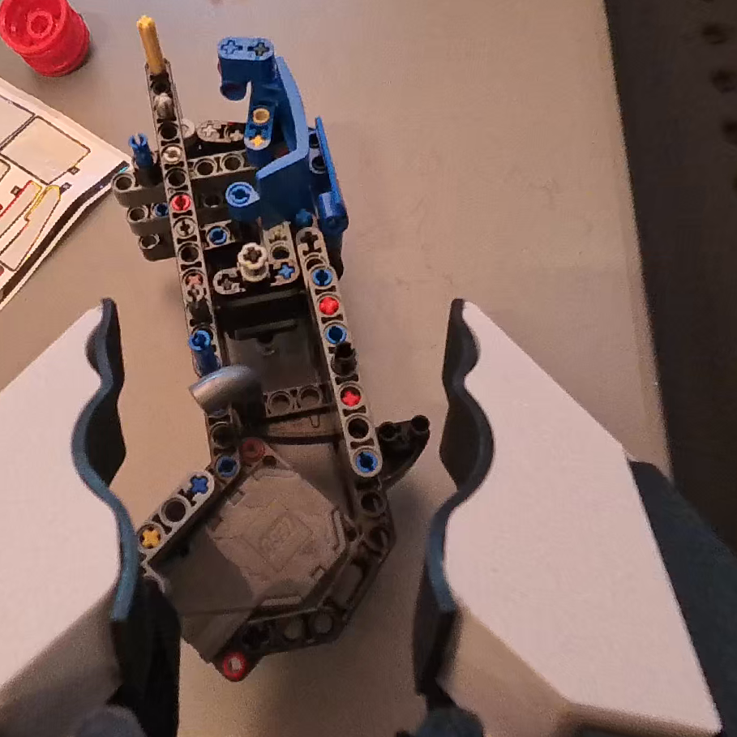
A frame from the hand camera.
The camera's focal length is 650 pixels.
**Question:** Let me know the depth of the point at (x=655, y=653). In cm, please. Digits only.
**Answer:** 7.0

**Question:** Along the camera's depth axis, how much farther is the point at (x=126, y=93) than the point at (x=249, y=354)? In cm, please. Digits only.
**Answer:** 8.6

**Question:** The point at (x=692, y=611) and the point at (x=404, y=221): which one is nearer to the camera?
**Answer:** point at (x=692, y=611)

